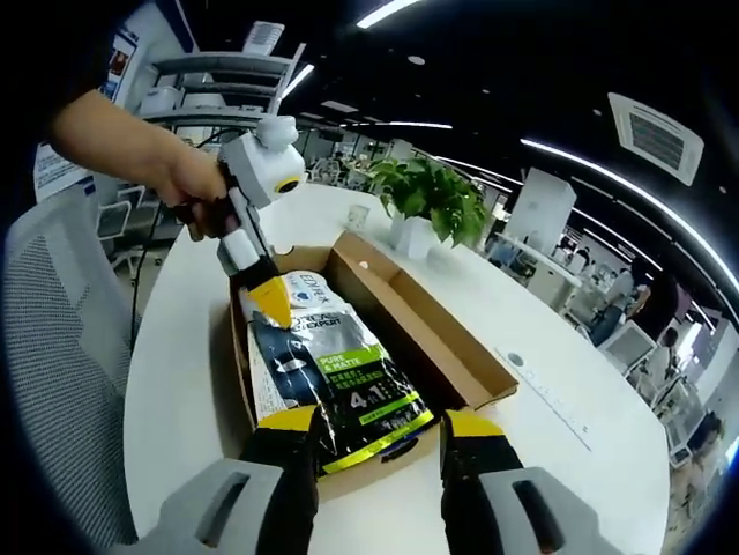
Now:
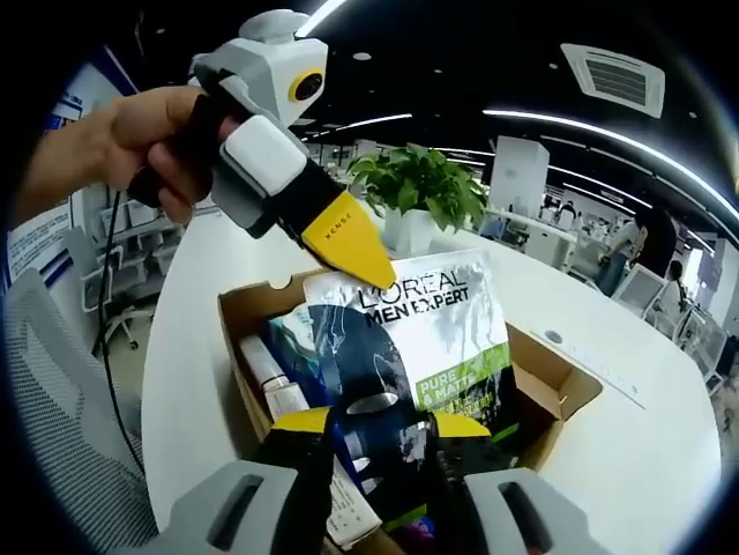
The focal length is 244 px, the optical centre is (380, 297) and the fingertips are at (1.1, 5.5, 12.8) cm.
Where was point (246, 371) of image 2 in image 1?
[237, 312]
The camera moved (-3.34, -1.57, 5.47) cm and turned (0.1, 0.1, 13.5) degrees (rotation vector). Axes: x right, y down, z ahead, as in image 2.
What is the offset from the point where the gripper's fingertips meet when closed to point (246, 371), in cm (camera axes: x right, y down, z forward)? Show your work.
Match in image 1: (237, 312)
Lens distortion: too large to triangulate
Estimated depth ≈ 22.0 cm
Right of the camera ≈ -14.1 cm
Down from the camera ≈ 7.8 cm
From the fingertips = (right, down, depth) − fingertips = (-14.1, 7.8, 22.0) − (1.1, 5.5, 12.8) = (-15.2, 2.3, 9.2) cm
Is that point where the fingertips would close? no
